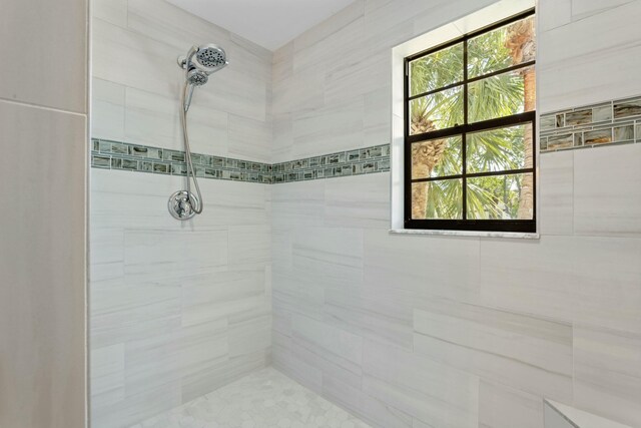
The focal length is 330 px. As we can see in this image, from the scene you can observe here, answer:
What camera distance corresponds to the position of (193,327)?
6.53 ft

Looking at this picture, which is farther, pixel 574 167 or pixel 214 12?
pixel 214 12

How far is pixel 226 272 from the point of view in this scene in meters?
2.14

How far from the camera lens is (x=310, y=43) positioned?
2.13m

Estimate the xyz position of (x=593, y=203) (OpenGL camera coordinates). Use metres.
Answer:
(0.94, 0.03, -1.14)

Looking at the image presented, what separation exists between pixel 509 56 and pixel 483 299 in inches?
43.1

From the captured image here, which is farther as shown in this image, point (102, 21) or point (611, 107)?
point (102, 21)

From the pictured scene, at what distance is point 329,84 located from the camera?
6.63 feet

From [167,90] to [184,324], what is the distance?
1354mm

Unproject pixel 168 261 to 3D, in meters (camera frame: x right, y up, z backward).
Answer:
(-0.86, -0.27, -1.89)

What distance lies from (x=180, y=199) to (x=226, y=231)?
359 millimetres

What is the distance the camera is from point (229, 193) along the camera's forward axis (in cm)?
216

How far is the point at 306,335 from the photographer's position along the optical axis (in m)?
2.13

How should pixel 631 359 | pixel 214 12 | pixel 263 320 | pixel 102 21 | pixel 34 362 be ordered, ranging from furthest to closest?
pixel 263 320
pixel 214 12
pixel 102 21
pixel 631 359
pixel 34 362

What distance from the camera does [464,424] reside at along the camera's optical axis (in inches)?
56.8

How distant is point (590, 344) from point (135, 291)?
2012 mm

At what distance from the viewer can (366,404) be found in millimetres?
1791

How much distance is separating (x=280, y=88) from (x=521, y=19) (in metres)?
1.48

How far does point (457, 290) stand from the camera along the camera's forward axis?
147 centimetres

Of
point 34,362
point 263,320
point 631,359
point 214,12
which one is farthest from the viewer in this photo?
point 263,320

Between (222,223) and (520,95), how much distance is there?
5.72 feet

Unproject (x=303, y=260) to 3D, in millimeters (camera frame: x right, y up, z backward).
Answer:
(-107, -299, -2150)

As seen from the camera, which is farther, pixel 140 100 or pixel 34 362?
pixel 140 100
